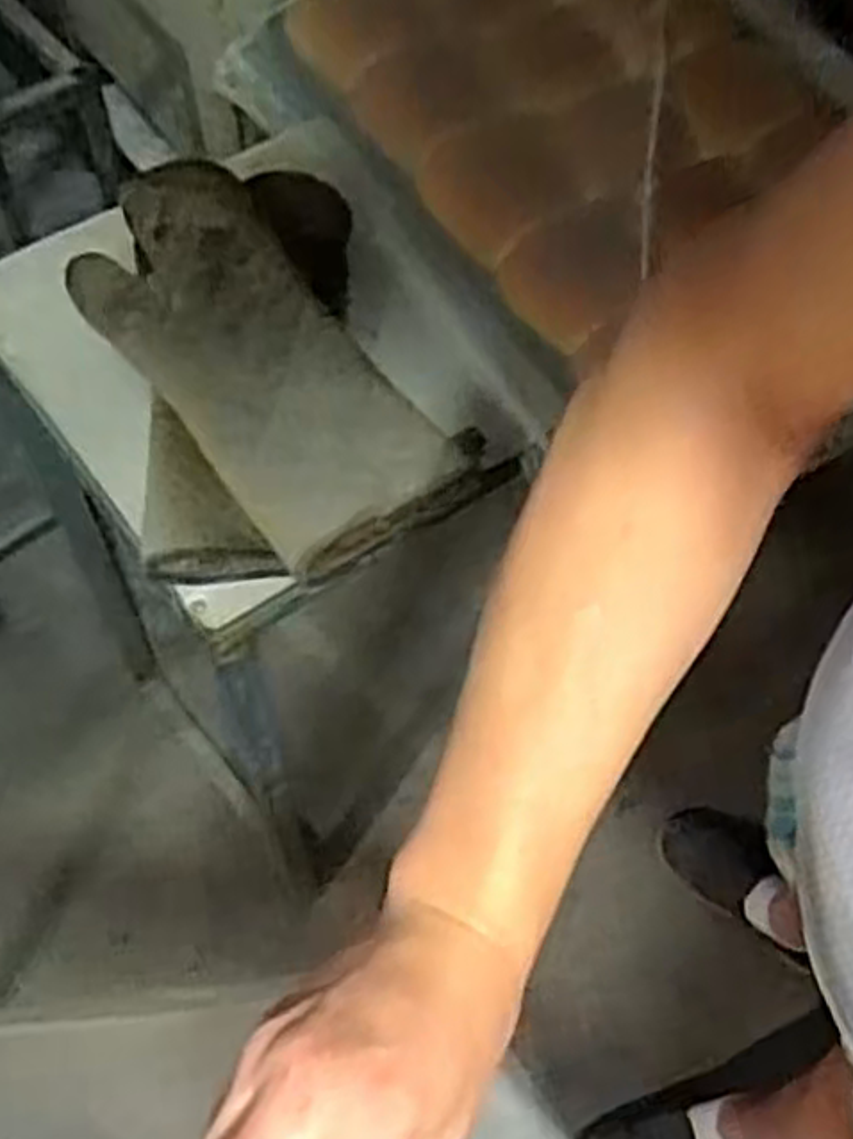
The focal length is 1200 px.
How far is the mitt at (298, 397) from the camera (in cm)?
96.8
